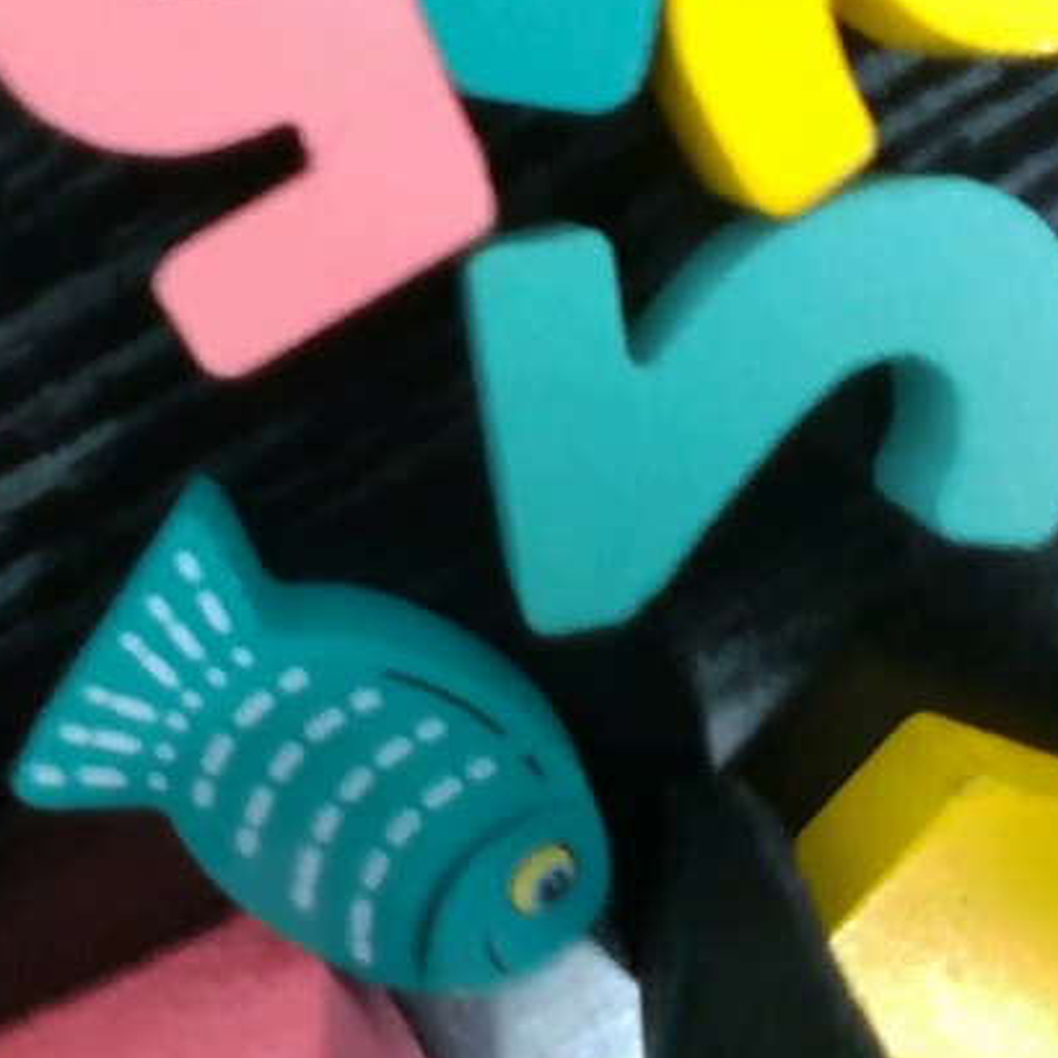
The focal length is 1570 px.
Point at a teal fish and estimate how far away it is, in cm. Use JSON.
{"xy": [338, 781], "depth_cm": 10.4}
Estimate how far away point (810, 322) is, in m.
0.100
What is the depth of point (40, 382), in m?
0.108
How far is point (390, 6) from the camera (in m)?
0.093
